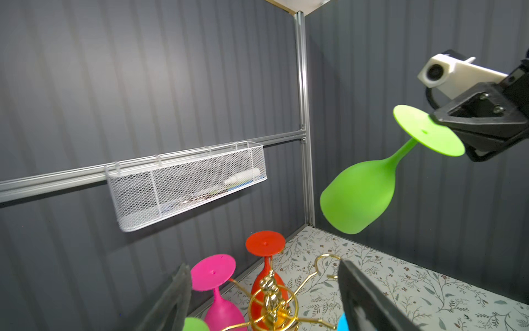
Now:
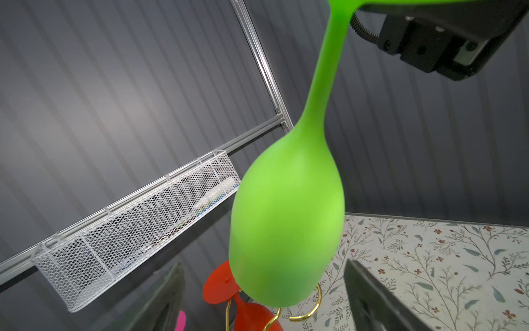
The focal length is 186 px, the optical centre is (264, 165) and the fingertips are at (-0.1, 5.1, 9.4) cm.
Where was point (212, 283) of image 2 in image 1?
[253, 241]
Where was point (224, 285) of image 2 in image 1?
[262, 246]
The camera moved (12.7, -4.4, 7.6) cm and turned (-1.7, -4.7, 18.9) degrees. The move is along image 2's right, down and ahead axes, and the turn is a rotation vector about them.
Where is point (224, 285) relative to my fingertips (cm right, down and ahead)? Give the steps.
Match in image 1: (262, 246)
Lens distortion: small
Without the rotation = (262, 246) rotated by (1.7, 4.7, -18.9) degrees = (302, 234)
Disparity in x = 302 − 224 = 78 px
Pixels from centre = 302 − 264 = 38 px
Depth = (focal length × move right − pixels from centre × move ahead) ÷ disparity = (186 × 12.7 − 38 × 7.6) ÷ 78 = (2362.2 − 288.8) ÷ 78 = 2073.4 ÷ 78 = 26.6 cm
Right of the camera ≈ -5.7 cm
Down from the camera ≈ 16.0 cm
From the fingertips = (right, down, depth) − fingertips = (-5.7, 16.0, 26.6) − (-0.1, 5.1, 9.4) = (-5.6, 10.9, 17.2) cm
Is that point where the fingertips would close? no
